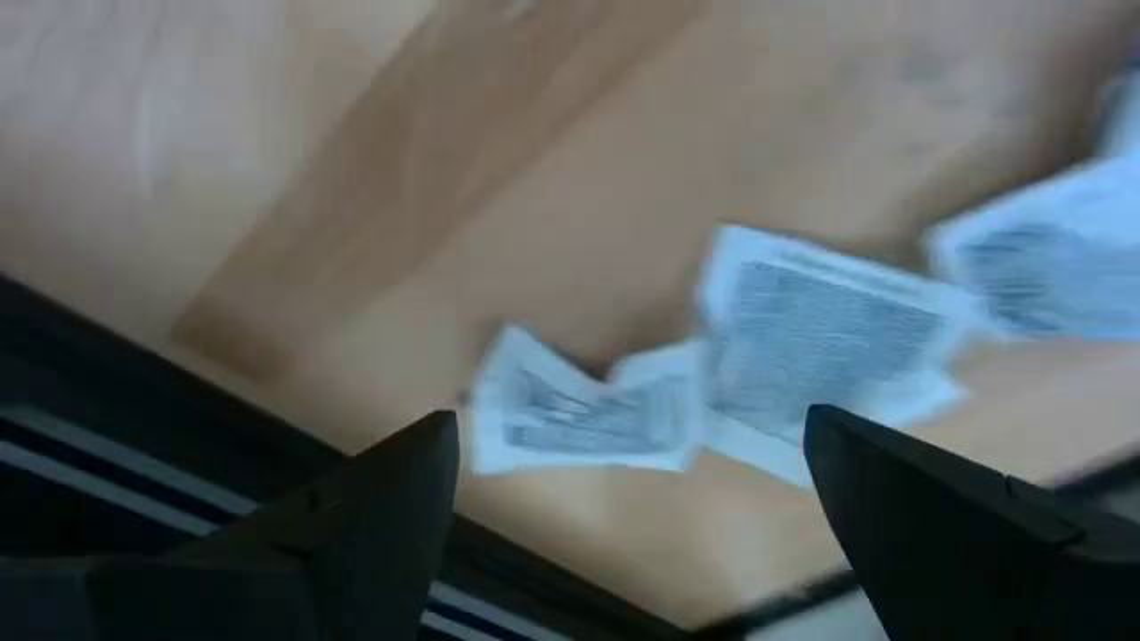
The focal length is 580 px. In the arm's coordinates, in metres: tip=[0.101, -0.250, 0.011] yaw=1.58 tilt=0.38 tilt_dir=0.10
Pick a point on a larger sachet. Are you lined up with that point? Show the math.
Larger sachet: at (823, 330)
Spot straight below the gripper: (622, 386)
Error right in the picture ~ 0.038 m
Error up in the picture ~ 0.014 m
Picture right, in the arm's axes = (cos(yaw), sin(yaw)) = (cos(1.58), sin(1.58)) = (-0.009, 1.000)
Picture up, in the arm's axes = (-sin(yaw), cos(yaw)) = (-1.000, -0.009)
Move = error right * picture right + error up * picture up = 0.038 * (-0.009, 1.000) + 0.014 * (-1.000, -0.009) = (-0.014, 0.038) m
Goal = tip + move = (0.101, -0.250) + (-0.014, 0.038) = (0.087, -0.212) m
Distance to move = sqrt((-0.014)**2 + 0.038**2) = 0.040 m
Lined up (within 0.02 m)? 0.040 >= 0.02, so no
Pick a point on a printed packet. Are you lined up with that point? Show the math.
Printed packet: at (579, 415)
Spot straight below the gripper: (622, 386)
Error right in the picture ~ -0.008 m
Error up in the picture ~ -0.008 m
Picture right, in the arm's axes = (cos(yaw), sin(yaw)) = (cos(1.58), sin(1.58)) = (-0.009, 1.000)
Picture up, in the arm's axes = (-sin(yaw), cos(yaw)) = (-1.000, -0.009)
Move = error right * picture right + error up * picture up = -0.008 * (-0.009, 1.000) + (-0.008) * (-1.000, -0.009) = (0.008, -0.008) m
Goal = tip + move = (0.101, -0.250) + (0.008, -0.008) = (0.109, -0.258) m
Distance to move = sqrt(0.008**2 + (-0.008)**2) = 0.011 m
Lined up (within 0.02 m)? 0.011 < 0.02, so yes
